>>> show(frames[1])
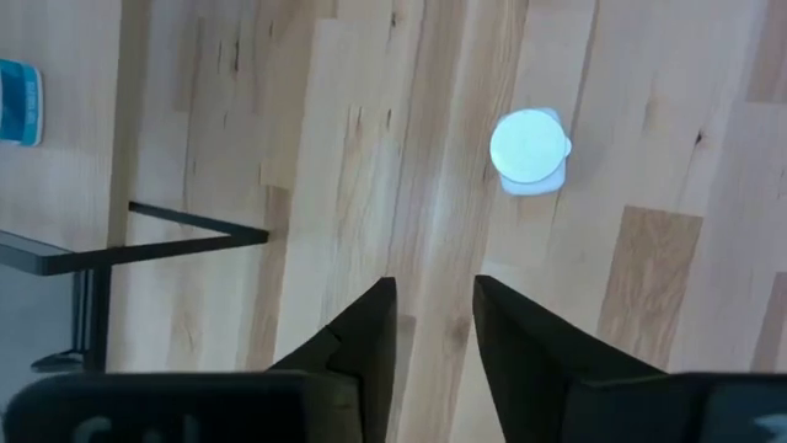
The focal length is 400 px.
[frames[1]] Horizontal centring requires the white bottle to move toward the left.
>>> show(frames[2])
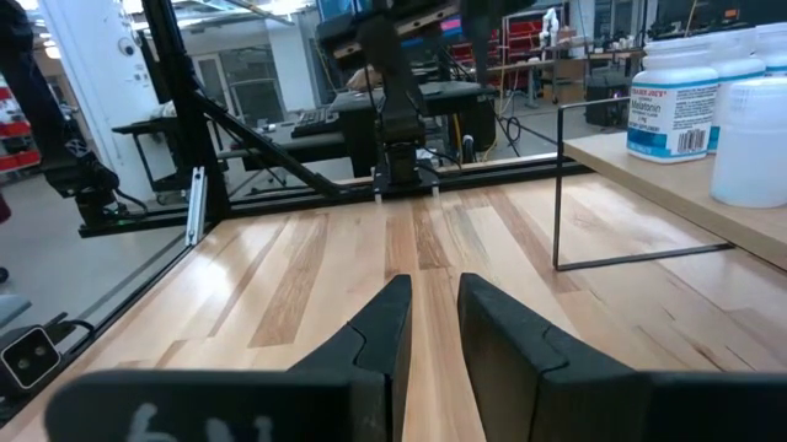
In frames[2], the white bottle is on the right.
